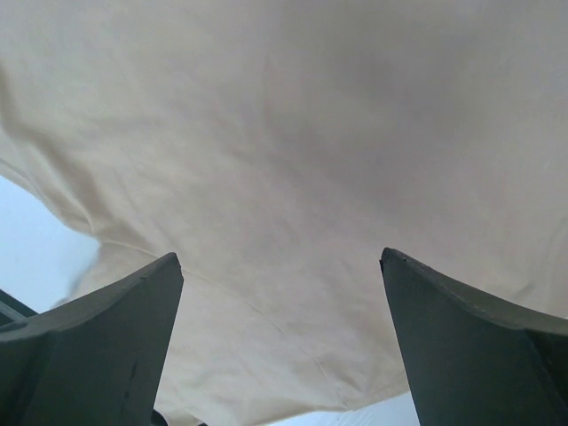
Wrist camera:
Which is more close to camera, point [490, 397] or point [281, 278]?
point [490, 397]
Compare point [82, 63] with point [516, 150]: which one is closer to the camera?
point [516, 150]
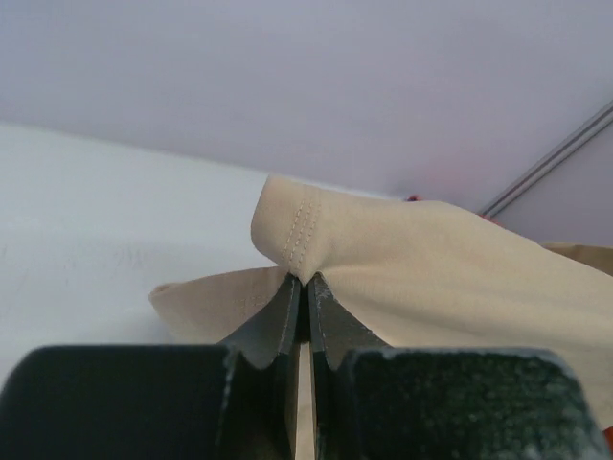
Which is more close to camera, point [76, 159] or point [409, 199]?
point [76, 159]
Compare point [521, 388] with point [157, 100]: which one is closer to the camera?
point [521, 388]
